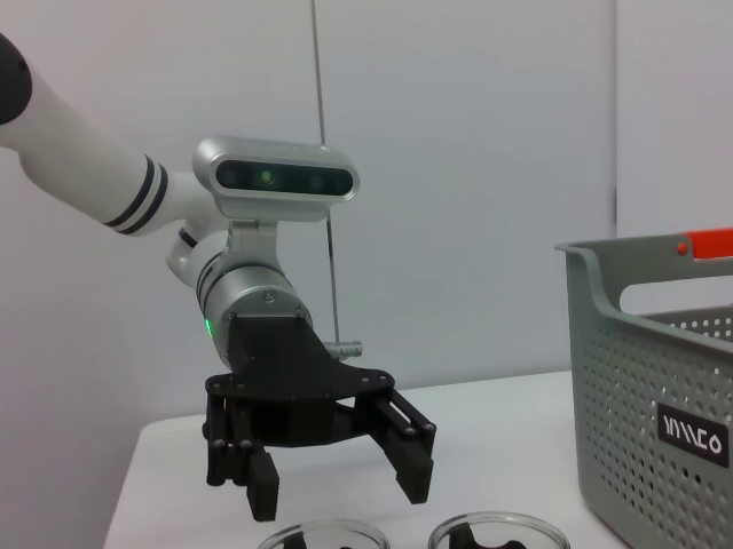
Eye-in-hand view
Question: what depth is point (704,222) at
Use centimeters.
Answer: 75.0 cm

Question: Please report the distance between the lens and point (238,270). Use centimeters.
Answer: 45.4 cm

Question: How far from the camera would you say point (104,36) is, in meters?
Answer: 0.780 m

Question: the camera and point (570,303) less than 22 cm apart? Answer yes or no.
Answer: no

